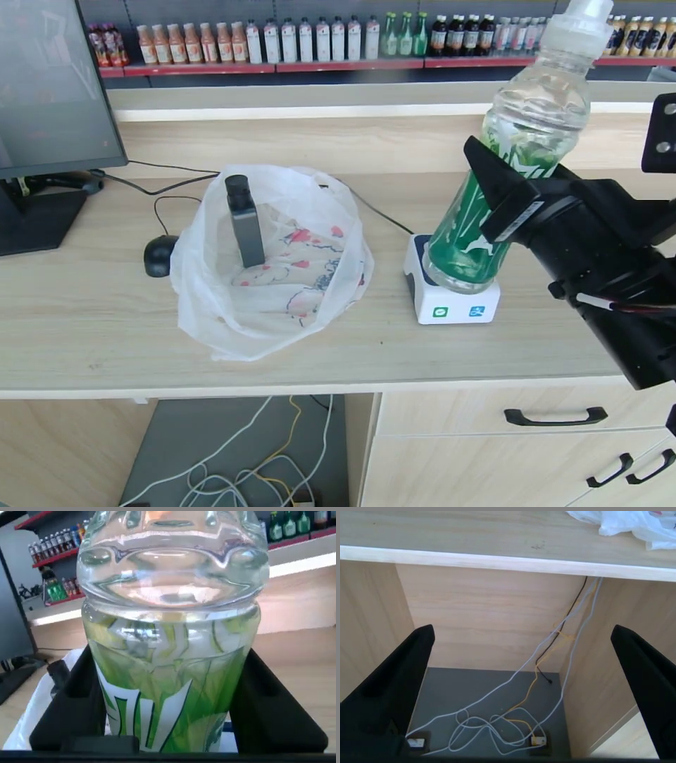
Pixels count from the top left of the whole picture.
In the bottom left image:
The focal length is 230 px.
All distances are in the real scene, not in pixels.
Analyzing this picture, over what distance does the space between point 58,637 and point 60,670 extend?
1.338 ft

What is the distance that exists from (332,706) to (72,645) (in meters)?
0.651

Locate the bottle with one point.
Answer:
(170, 615)

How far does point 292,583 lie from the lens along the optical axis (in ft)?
1.498

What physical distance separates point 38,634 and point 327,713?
2.511ft

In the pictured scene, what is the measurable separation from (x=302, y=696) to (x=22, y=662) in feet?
2.663

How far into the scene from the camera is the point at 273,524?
5.244ft

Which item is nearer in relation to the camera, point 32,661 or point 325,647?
point 325,647

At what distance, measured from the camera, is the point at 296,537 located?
156.8cm

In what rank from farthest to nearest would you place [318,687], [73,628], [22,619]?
[73,628] → [22,619] → [318,687]

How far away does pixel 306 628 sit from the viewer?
0.491 metres

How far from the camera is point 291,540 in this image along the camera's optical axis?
157.0 centimetres

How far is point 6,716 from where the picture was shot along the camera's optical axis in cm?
52.0

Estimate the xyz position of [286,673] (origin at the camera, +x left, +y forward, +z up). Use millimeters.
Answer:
(-195, 397, -60)

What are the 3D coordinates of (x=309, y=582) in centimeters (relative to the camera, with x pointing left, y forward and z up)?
(-26.1, 44.7, 10.2)

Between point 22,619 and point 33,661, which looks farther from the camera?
point 33,661

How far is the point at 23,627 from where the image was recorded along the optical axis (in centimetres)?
53.4

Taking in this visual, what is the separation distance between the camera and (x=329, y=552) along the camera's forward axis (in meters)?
0.351
